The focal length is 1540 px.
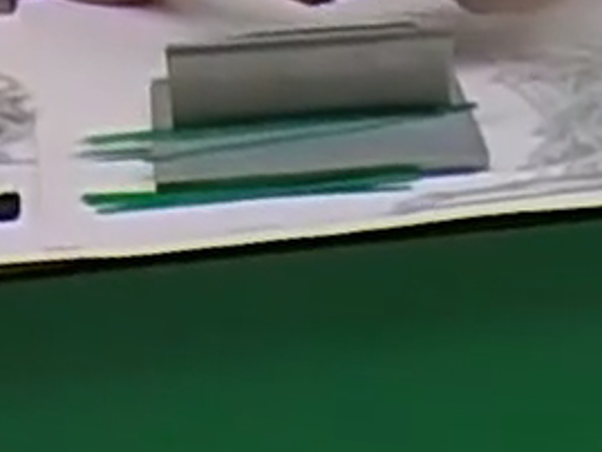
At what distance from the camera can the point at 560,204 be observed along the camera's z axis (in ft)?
2.87

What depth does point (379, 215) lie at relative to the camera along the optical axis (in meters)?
0.87

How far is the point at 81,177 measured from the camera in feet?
2.90

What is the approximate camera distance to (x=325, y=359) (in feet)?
3.55

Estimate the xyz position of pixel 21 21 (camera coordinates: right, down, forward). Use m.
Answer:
(-0.196, -0.143, 1.096)

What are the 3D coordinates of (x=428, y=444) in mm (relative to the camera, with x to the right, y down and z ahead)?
(92, 158, 1110)

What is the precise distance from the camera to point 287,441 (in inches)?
43.21

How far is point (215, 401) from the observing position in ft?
3.55

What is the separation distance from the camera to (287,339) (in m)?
1.08

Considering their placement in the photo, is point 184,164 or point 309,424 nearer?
point 184,164

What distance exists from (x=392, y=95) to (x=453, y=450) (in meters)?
0.29

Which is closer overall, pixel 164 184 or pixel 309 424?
pixel 164 184

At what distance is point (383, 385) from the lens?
1.09 meters

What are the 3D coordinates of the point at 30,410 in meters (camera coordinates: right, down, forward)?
(-0.186, 0.127, 1.062)

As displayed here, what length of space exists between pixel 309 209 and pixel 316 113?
0.11 meters

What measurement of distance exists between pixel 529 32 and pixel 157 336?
0.32 meters

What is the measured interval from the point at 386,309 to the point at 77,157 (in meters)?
0.27

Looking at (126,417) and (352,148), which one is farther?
(126,417)

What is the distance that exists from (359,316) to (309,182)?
0.20 meters

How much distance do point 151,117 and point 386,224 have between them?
180 mm

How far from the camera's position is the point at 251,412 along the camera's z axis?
109.1 centimetres
